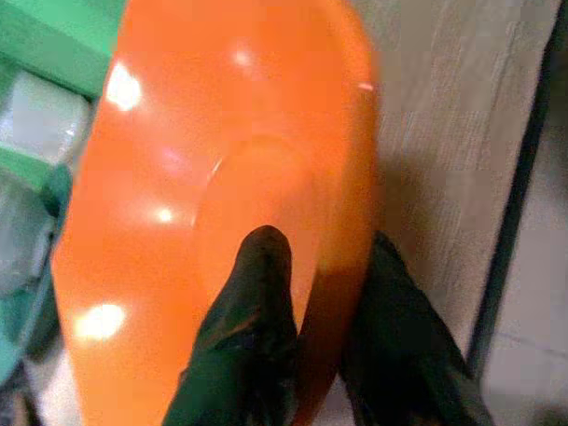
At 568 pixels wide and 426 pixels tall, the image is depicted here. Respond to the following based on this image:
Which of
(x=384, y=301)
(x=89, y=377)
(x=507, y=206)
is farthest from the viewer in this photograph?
(x=89, y=377)

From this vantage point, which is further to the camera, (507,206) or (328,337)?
(507,206)

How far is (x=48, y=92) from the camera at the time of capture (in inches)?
18.12

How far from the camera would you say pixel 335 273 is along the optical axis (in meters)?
0.063

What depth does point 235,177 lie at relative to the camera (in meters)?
0.174

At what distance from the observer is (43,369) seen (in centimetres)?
33.8

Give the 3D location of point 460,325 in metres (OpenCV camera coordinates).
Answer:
(0.051, 0.033, 0.110)

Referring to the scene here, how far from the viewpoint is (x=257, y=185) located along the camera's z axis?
16.2cm

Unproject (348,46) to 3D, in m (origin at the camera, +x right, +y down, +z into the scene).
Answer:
(0.011, -0.030, 0.067)

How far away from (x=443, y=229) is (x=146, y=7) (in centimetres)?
15.1

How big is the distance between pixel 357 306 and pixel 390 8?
139 mm

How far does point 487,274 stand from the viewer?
0.116m

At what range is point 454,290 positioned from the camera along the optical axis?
4.42 inches

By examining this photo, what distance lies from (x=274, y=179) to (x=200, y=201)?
2.21 inches

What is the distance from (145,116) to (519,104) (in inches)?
6.29

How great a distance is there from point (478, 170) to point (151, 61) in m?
0.146

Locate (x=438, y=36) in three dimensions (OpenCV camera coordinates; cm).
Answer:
(5.6, -6.4, 13.6)

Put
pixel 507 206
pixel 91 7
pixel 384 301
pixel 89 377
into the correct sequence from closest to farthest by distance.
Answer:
pixel 384 301 → pixel 507 206 → pixel 89 377 → pixel 91 7

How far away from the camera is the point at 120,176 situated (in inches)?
7.84

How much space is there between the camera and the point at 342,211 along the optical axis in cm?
6.2

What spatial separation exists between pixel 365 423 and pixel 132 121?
176 millimetres

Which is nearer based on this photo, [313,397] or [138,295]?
[313,397]

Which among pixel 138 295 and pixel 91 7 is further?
pixel 91 7
